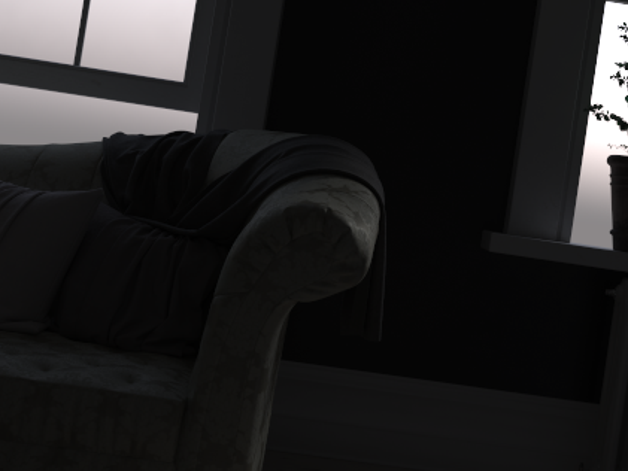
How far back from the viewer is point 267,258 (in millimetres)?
3266

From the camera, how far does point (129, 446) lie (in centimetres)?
331

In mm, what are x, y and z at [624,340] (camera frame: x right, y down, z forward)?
(1079, 368, 4547)

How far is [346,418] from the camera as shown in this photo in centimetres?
494

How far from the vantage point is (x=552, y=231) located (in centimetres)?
478

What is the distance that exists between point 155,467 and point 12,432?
352 millimetres

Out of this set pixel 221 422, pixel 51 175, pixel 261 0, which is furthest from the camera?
pixel 261 0

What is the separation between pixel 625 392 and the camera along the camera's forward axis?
4.57 metres

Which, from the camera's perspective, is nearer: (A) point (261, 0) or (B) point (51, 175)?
(B) point (51, 175)

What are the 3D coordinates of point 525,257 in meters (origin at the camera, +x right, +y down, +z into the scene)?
(0.79, 0.08, 4.92)

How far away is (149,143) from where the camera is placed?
14.2 feet

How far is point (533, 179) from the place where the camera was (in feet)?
15.7

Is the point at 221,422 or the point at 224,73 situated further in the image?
the point at 224,73

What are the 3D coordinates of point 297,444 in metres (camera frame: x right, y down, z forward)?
(-0.06, 0.77, 4.93)

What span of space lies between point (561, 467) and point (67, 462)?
2222 millimetres

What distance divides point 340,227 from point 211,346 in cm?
43

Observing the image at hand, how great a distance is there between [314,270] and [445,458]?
187 cm

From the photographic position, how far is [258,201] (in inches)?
146

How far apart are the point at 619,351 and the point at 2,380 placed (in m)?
2.20

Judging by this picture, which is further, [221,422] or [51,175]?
[51,175]

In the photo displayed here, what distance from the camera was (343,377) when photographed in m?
4.94

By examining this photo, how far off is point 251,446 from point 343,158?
2.86 ft

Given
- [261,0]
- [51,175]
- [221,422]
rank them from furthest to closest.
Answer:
[261,0] > [51,175] > [221,422]
